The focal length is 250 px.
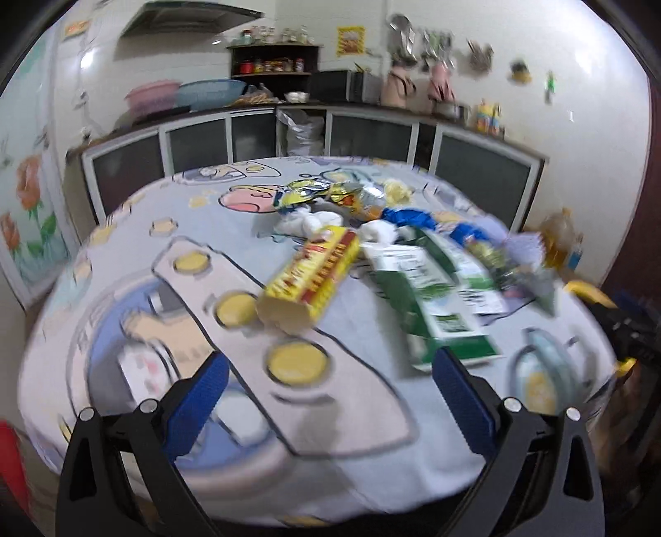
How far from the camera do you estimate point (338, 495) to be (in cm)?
11.3

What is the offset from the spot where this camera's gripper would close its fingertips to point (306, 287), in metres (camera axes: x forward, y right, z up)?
(0.064, -0.018, 0.030)

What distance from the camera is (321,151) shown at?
1636mm

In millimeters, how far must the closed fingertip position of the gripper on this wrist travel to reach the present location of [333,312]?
101

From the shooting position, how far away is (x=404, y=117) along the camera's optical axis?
1.19 metres

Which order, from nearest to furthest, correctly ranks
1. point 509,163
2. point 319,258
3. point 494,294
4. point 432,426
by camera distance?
point 432,426 < point 319,258 < point 494,294 < point 509,163

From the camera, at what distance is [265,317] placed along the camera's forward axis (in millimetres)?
203

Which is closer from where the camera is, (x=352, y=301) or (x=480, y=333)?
(x=480, y=333)

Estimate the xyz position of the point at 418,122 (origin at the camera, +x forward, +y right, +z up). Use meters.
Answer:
(1.162, 0.496, 0.897)

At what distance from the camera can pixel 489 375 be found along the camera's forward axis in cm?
17.4

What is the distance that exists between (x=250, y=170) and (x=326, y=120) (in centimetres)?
116.2

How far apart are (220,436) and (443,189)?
0.68m

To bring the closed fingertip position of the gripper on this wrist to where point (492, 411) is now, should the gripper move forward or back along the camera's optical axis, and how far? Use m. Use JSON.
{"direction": "back", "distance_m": 0.071}

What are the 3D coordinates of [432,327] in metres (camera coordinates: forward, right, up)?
(0.179, 0.077, -0.035)

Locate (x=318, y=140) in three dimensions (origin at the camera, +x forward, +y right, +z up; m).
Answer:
(1.599, -0.086, 0.995)

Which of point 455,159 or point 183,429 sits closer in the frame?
point 183,429

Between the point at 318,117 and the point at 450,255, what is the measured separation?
5.586ft

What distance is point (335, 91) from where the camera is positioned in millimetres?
1429

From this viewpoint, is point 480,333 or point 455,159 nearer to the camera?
point 480,333

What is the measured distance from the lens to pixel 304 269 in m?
0.21

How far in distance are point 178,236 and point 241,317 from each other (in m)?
0.20

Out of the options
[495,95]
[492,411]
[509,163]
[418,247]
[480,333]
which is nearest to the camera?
[492,411]

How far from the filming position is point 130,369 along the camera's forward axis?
0.15 m

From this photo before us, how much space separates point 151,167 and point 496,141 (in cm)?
182.9

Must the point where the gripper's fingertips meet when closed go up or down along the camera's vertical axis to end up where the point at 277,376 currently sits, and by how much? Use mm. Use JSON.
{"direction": "down", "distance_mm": 33}

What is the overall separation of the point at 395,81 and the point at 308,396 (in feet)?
6.29

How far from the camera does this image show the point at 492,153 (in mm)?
1031
